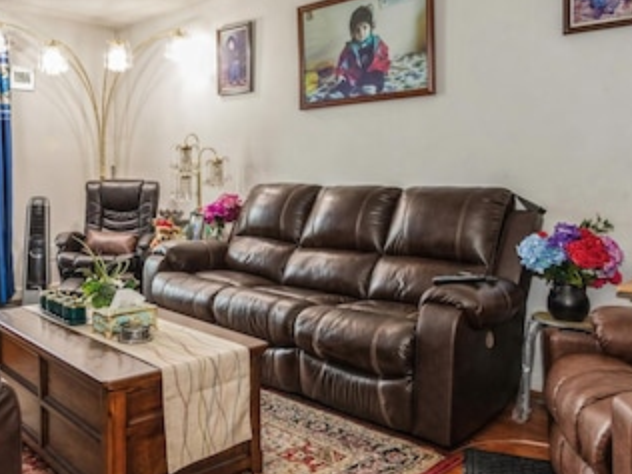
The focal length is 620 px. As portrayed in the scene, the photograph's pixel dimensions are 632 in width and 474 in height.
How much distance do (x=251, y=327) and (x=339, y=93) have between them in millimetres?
1732

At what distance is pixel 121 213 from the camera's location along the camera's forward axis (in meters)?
4.90

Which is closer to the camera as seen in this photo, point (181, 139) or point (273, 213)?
point (273, 213)

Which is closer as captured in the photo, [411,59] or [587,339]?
[587,339]

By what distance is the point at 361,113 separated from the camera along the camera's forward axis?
3.97m

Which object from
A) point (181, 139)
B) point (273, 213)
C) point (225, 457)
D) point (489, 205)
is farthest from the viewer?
point (181, 139)

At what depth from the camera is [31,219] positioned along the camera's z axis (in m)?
4.86

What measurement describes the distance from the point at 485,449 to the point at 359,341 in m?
0.65

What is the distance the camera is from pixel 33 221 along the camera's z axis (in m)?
4.85

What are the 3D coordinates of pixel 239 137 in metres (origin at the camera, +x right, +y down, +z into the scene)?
(-0.61, -0.77, 4.69)

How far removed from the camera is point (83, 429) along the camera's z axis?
6.55ft

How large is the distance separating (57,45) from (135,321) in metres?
3.39

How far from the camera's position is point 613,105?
10.2 feet

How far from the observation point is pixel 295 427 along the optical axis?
2.75 meters

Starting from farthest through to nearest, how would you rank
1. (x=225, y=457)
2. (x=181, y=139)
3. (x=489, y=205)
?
(x=181, y=139), (x=489, y=205), (x=225, y=457)

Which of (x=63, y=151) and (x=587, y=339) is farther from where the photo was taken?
(x=63, y=151)

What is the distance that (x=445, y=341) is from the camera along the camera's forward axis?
8.26 ft

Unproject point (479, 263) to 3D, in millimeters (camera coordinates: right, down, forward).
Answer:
(758, 118, 3105)

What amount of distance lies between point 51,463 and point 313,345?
1194 mm

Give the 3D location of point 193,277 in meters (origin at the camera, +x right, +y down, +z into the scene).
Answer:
(-0.74, 0.24, 3.63)

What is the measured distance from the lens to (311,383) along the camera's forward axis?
2931 mm

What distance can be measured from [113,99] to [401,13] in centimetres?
305

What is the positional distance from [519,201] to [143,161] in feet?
11.1
